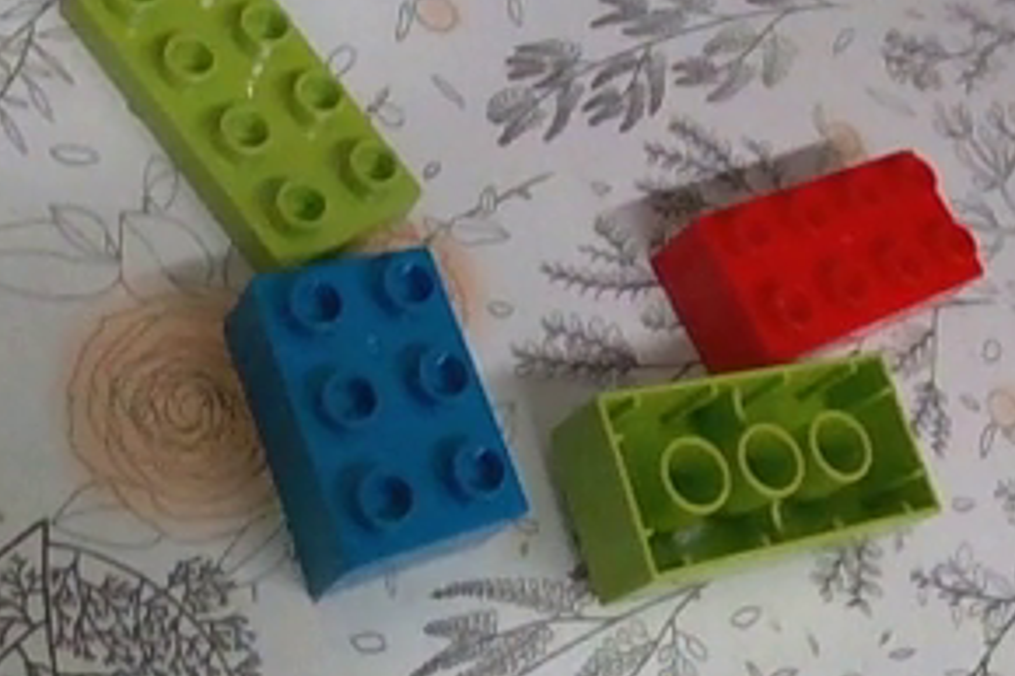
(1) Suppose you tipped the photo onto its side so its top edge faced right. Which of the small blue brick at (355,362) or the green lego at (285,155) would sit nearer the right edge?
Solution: the green lego
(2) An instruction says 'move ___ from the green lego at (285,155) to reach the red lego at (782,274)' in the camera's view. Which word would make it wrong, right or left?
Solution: left
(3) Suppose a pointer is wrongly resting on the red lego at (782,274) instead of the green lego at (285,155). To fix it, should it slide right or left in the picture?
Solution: left
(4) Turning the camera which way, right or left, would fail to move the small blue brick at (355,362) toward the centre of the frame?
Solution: right
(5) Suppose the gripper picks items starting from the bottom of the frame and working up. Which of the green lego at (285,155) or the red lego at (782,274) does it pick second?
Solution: the green lego
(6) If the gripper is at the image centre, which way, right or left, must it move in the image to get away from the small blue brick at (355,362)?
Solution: right
